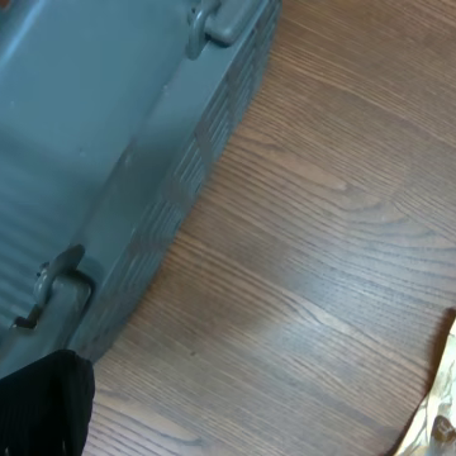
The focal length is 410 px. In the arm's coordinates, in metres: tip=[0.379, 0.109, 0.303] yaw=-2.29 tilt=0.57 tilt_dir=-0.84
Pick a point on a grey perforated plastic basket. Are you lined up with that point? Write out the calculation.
Grey perforated plastic basket: at (61, 105)
Spot straight below the gripper: (258, 297)
Offset right in the image ≈ -0.195 m
Offset up in the image ≈ 0.185 m
Image right, in the arm's axes = (cos(yaw), sin(yaw)) = (cos(-2.29), sin(-2.29)) = (-0.659, -0.752)
Image up, in the arm's axes = (-sin(yaw), cos(yaw)) = (0.752, -0.659)
Move = offset right × image right + offset up × image up = -0.195 × (-0.659, -0.752) + 0.185 × (0.752, -0.659) = (0.268, 0.025) m
New position = tip + move = (0.379, 0.109) + (0.268, 0.025) = (0.647, 0.134) m
Length of the move = √(0.268² + 0.025²) = 0.269 m
Lined up (within 0.02 m)? 0.269 ≥ 0.02, so no
